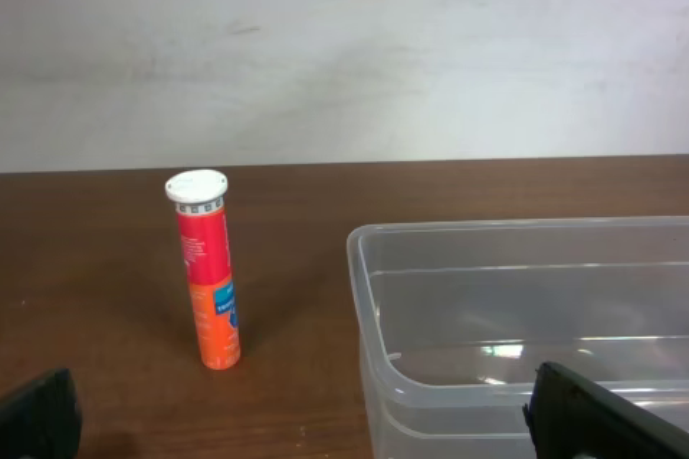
Prompt: Which do the jaws come closer to, the container near (626, 298) or the white cap?
Response: The white cap.

